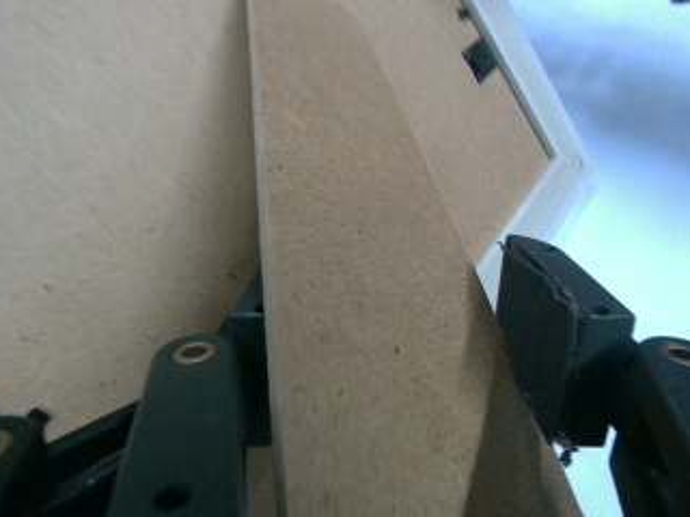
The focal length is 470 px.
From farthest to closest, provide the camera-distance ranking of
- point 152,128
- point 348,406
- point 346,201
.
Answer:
point 152,128 > point 346,201 > point 348,406

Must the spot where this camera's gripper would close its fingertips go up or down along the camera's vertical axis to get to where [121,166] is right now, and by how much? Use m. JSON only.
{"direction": "up", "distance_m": 0.028}

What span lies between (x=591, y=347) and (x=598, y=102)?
265mm

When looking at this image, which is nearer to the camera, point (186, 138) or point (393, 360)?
point (393, 360)

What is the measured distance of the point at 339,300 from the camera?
80 millimetres

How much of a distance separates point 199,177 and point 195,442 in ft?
0.280

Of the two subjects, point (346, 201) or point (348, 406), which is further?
point (346, 201)

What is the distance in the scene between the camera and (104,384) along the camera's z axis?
98 millimetres

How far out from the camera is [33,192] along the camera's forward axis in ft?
0.320

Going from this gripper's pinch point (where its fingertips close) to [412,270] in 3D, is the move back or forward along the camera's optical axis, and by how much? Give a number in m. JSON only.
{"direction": "back", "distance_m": 0.023}

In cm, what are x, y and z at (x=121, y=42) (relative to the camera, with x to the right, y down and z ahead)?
(-5.5, -5.4, 11.8)

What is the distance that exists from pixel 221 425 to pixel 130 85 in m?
0.094

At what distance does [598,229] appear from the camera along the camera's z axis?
0.736 ft

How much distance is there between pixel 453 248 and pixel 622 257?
0.162 metres

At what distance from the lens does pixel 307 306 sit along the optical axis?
0.078 m

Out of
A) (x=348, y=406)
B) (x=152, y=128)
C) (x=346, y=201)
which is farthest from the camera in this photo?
(x=152, y=128)

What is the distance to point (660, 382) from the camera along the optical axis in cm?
6.0

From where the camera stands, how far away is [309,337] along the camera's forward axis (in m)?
0.074

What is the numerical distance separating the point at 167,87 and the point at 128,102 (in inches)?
0.51

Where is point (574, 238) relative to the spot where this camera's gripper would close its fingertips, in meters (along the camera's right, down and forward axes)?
(0.096, -0.017, 0.107)

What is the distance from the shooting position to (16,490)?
0.166ft

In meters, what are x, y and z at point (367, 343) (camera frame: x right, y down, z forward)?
(0.004, 0.014, 0.076)

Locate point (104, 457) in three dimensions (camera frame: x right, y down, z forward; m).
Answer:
(-0.031, 0.026, 0.062)

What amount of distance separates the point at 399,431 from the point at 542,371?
2.7 centimetres

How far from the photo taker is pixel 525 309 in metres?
0.082

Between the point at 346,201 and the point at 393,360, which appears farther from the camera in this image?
the point at 346,201

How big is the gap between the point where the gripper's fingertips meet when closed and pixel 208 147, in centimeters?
6.6
